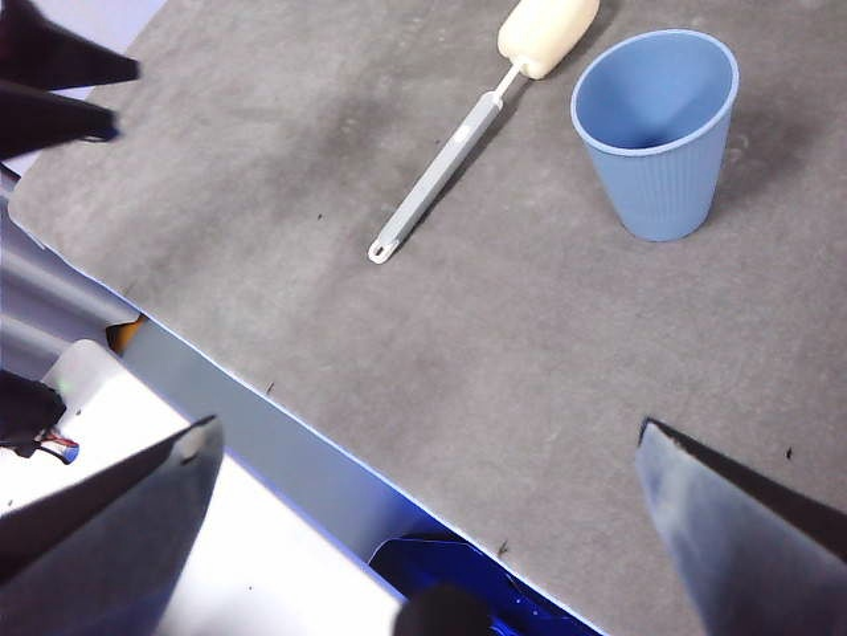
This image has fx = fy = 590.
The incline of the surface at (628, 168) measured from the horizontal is 84°.
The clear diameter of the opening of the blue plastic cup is 7.4 cm.
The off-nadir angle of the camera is 34°.
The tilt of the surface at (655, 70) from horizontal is 81°.
